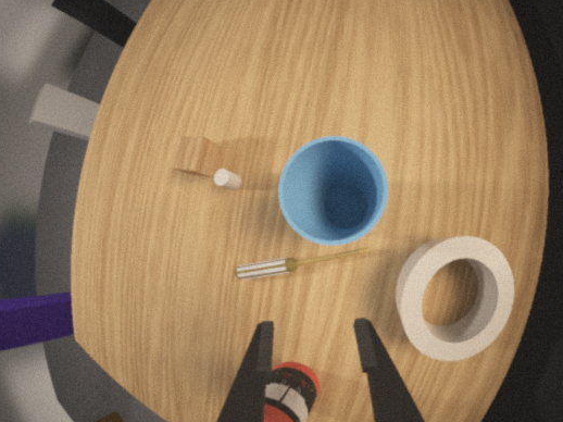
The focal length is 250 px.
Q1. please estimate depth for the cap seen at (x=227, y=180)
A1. roughly 27.3 centimeters

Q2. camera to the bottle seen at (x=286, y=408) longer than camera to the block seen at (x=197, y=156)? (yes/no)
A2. no

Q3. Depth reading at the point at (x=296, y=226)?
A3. roughly 16.5 centimeters

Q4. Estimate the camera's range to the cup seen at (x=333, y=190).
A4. roughly 25.8 centimeters

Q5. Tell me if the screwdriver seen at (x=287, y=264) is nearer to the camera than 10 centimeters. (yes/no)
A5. no

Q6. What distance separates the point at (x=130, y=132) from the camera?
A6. roughly 39.9 centimeters

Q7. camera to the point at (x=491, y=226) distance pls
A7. roughly 19.8 centimeters

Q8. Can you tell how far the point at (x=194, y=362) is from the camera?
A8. roughly 30.3 centimeters

